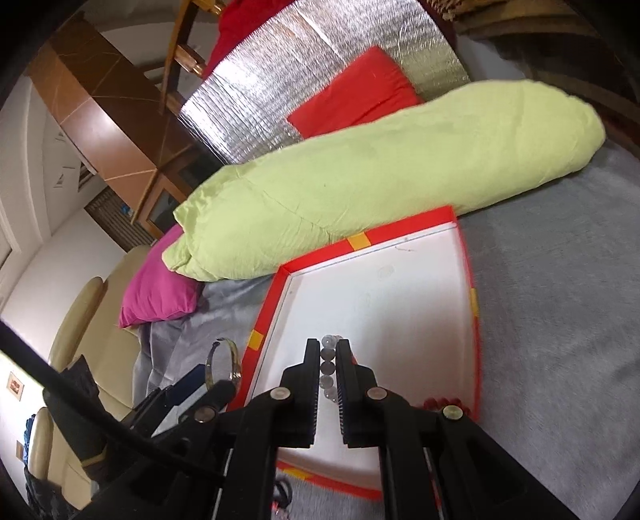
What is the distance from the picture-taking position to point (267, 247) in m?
0.370

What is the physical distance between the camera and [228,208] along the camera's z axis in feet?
1.256

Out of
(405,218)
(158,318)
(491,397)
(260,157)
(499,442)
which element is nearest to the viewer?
(499,442)

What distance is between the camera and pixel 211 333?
1.662 feet

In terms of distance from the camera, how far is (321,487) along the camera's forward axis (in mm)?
156

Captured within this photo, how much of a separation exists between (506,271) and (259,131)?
938mm

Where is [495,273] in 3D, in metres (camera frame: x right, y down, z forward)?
(0.157, -0.008, 0.187)

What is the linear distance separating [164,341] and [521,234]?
2.849ft

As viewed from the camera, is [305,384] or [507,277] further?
[507,277]

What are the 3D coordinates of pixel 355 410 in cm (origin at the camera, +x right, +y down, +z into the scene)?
(1.0, 4.3, 7.3)

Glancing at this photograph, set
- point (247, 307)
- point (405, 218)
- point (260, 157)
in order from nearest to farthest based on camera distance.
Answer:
point (405, 218) → point (247, 307) → point (260, 157)

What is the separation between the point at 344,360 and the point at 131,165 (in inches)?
46.49

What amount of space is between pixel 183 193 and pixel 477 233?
0.983 m

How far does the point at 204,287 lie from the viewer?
0.635m

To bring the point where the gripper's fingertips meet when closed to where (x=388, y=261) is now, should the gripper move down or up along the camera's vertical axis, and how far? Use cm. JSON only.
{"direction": "up", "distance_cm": 6.0}

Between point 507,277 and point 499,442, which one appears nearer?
point 499,442

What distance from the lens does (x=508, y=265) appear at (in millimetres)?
181

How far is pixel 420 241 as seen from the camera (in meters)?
0.264

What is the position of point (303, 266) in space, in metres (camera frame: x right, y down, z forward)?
(-0.033, -0.023, 0.372)

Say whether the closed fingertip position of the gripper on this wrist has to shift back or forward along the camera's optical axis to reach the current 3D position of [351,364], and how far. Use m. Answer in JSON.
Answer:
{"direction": "back", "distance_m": 0.030}

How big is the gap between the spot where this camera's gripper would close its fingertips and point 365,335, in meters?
0.114

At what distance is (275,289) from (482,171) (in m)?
0.317

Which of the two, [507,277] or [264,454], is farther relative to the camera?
[507,277]

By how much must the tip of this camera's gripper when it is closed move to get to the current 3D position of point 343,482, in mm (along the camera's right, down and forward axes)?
(14, 123, 17)

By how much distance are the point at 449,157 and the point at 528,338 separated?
0.607 feet

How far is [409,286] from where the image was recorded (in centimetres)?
23.7

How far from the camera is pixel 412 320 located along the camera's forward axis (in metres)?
0.211
